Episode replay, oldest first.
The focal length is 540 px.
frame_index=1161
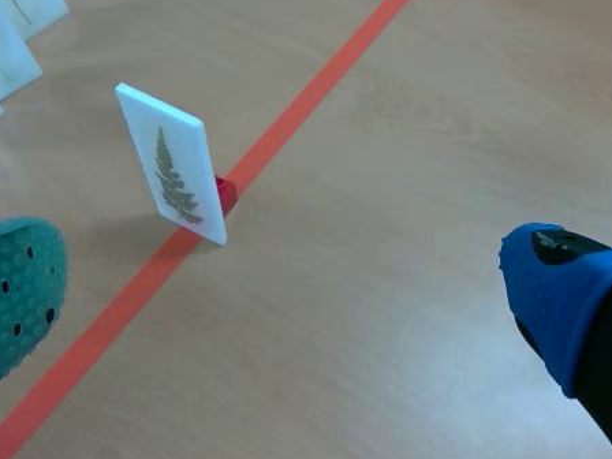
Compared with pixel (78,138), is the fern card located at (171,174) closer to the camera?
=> Yes
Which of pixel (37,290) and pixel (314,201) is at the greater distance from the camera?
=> Pixel (314,201)
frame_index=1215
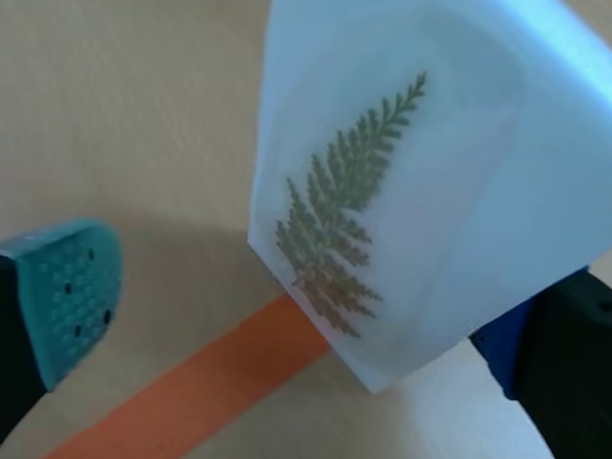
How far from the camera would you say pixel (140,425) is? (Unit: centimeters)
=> 14.2 cm
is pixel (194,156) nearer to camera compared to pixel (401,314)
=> No
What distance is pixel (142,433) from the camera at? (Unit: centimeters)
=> 14.1 cm
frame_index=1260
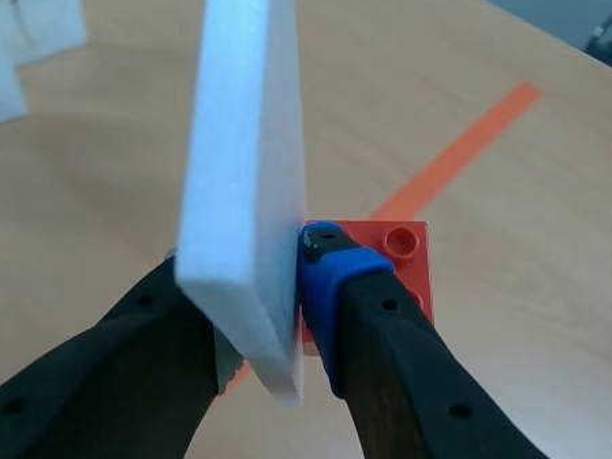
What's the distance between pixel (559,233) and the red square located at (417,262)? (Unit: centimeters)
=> 26.6 cm
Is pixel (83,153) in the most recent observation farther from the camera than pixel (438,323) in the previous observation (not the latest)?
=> Yes
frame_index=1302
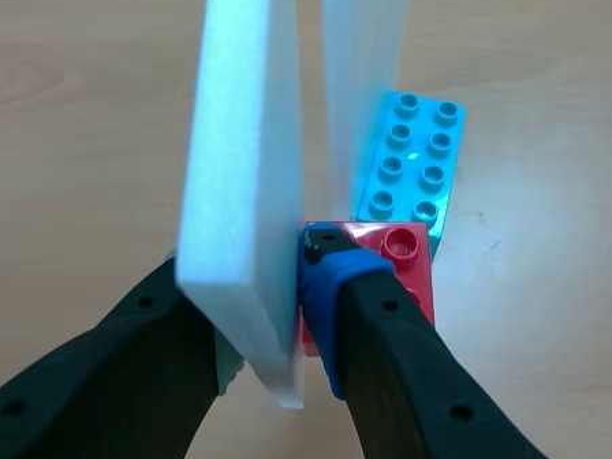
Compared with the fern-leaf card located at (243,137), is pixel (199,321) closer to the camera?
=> No
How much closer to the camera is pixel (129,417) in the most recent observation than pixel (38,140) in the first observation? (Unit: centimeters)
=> 36.0 cm
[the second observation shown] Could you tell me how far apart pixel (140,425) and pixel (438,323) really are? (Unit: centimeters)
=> 8.7 cm
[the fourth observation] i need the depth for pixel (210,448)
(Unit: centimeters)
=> 19.1 cm
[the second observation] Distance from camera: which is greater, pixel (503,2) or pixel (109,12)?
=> Pixel (109,12)
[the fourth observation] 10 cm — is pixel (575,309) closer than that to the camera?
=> No
